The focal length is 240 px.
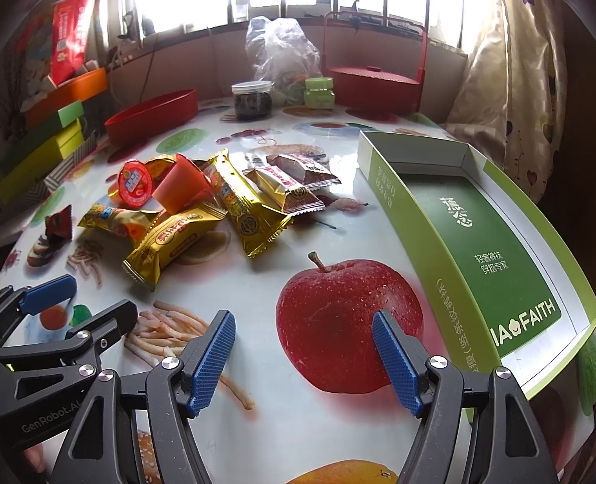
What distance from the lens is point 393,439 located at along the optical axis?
0.076 meters

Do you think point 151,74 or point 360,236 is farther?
point 151,74

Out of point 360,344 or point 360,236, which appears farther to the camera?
point 360,236

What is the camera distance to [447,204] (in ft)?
0.619

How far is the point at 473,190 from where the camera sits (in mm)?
209

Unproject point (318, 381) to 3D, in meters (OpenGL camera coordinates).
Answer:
(0.010, -0.066, -0.101)

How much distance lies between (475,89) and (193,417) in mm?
882

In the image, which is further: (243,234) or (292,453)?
(243,234)

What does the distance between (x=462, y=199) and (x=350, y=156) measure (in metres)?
0.131

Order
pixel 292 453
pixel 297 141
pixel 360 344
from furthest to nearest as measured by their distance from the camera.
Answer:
pixel 297 141, pixel 360 344, pixel 292 453

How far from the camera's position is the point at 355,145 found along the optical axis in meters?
0.277

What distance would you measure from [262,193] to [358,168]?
0.351ft

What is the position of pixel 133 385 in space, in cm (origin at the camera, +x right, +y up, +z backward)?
(-5.9, -5.0, -5.9)

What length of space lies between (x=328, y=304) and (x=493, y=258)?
0.460 feet

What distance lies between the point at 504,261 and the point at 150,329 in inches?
10.13

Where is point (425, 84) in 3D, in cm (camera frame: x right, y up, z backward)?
(38.3, 48.6, -54.2)

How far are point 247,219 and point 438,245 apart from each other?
4.60 inches

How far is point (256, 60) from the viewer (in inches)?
16.91

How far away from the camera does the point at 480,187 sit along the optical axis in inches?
8.44

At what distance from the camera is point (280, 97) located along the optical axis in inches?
16.23

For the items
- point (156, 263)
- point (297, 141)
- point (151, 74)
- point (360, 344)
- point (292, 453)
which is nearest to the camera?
point (292, 453)

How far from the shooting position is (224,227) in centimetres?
17.7

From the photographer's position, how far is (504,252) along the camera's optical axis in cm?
14.7
